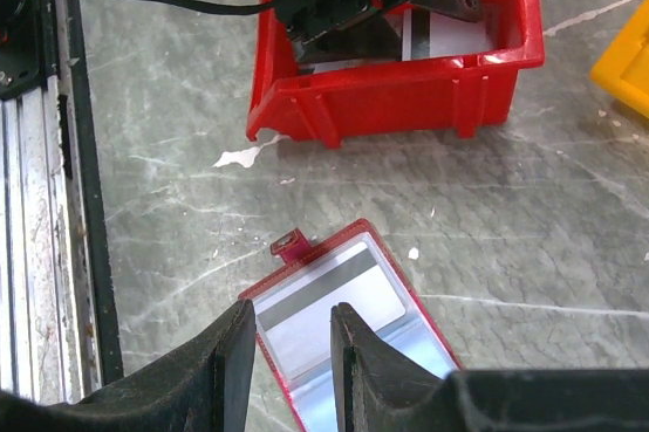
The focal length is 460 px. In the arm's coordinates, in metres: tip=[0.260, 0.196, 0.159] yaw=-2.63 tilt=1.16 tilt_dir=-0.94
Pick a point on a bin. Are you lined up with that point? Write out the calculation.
Bin: at (463, 93)
Where the gripper would land if it went straight down: (372, 341)
Offset right in the picture ≈ 0.064 m
Offset up in the picture ≈ 0.133 m
Picture right, in the arm's axes = (cos(yaw), sin(yaw)) = (cos(-2.63), sin(-2.63)) = (-0.872, -0.490)
Picture up, in the arm's axes = (-sin(yaw), cos(yaw)) = (0.490, -0.872)
Move = offset right × picture right + offset up × picture up = 0.064 × (-0.872, -0.490) + 0.133 × (0.490, -0.872) = (0.009, -0.147) m
New position = tip + move = (0.260, 0.196) + (0.009, -0.147) = (0.269, 0.049) m
Distance to move = √(0.009² + (-0.147)²) = 0.147 m
Lined up (within 0.02 m)? 0.147 ≥ 0.02, so no
